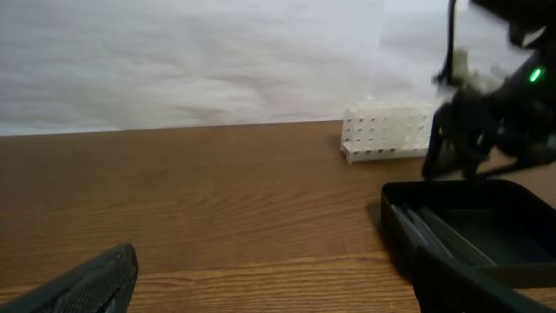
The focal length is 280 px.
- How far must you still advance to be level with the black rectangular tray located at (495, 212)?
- About 24.5 cm.
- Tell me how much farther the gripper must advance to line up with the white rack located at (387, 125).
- 37.7 cm or so.
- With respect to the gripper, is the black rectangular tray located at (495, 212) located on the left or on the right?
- Right, judging by the image.
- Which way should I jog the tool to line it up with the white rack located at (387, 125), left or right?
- That's right.
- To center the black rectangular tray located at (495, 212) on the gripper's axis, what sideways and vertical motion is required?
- You'd move 28.1 cm right and 15.6 cm down.
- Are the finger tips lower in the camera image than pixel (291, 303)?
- No.
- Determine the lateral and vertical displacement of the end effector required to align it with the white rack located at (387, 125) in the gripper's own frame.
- It's 16.5 cm right and 8.6 cm down.
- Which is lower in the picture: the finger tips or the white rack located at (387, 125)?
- The finger tips are lower in the picture.
